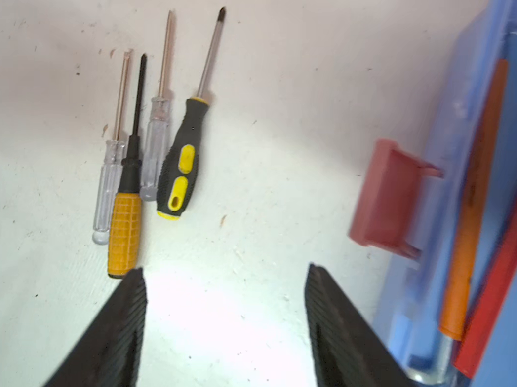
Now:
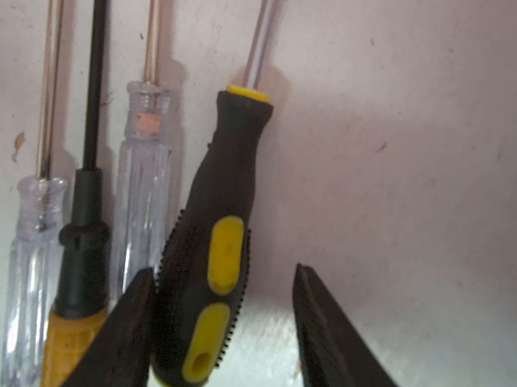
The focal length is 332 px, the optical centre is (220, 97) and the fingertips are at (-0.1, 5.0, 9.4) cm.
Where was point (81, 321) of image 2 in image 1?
[128, 194]
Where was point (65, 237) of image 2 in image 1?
[123, 162]
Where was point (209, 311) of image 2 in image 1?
[178, 179]
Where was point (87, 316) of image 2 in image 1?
[131, 193]
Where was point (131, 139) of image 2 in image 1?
[151, 120]
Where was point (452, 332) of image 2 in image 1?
[286, 200]
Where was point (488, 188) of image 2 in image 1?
[297, 136]
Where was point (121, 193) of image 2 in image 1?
[147, 146]
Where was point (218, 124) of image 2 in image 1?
[186, 112]
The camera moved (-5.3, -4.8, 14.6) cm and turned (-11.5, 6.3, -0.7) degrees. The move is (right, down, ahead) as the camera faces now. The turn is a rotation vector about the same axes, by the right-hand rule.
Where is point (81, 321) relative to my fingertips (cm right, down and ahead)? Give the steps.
Match in image 1: (128, 194)
Lens distortion: small
Without the rotation = (128, 194) rotated by (11.5, -6.3, 0.7) degrees = (91, 126)
Disparity in y = 126 - 321 = -195 px
Pixels from centre = 126 - 97 = 29 px
Depth = (focal length * move down - pixels from centre * move ahead) / disparity = (332 * (-4.8) - 29 * 14.6) / (-195) = (-1593.6 - 423.4) / (-195) = -2017 / (-195) = 10.3 cm
Right of the camera: about -4.3 cm
Down from the camera: about 6.5 cm
From the fingertips = (right, down, depth) - fingertips = (-4.3, 6.5, 10.3) - (-0.1, 5.0, 9.4) = (-4.2, 1.5, 0.9) cm
Between the fingers? maybe
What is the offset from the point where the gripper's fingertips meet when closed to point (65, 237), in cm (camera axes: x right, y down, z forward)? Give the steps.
Match in image 1: (123, 162)
Lens distortion: small
Without the rotation = (123, 162) rotated by (11.5, -6.3, 0.7) degrees = (84, 94)
Disparity in y = 94 - 237 = -143 px
Pixels from centre = 94 - 97 = -3 px
Depth = (focal length * move down - pixels from centre * move ahead) / disparity = (332 * (-4.8) - (-3) * 14.6) / (-143) = (-1593.6 - (-43.8)) / (-143) = -1549.8 / (-143) = 10.8 cm
Right of the camera: about -5.0 cm
Down from the camera: about 4.3 cm
From the fingertips = (right, down, depth) - fingertips = (-5.0, 4.3, 10.8) - (-0.1, 5.0, 9.4) = (-4.9, -0.7, 1.4) cm
Between the fingers? no
